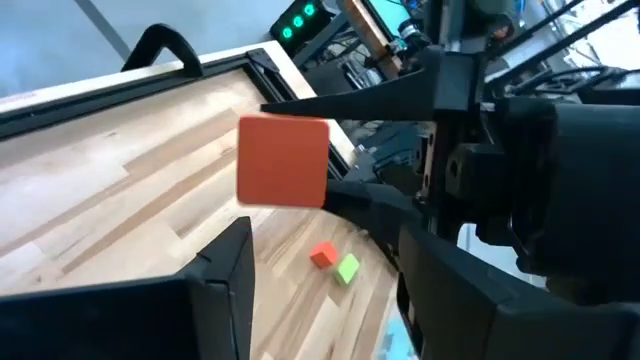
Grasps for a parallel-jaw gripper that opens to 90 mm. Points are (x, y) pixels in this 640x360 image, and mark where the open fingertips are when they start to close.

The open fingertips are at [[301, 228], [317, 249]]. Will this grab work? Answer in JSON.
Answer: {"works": false, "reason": "finger_hits_object"}

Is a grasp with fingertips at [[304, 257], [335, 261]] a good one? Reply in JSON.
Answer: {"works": true}

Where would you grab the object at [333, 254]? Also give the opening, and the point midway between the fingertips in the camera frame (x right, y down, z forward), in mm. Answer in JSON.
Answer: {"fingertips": [[311, 243], [330, 268]], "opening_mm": 57, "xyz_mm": [-2, 128, 564]}

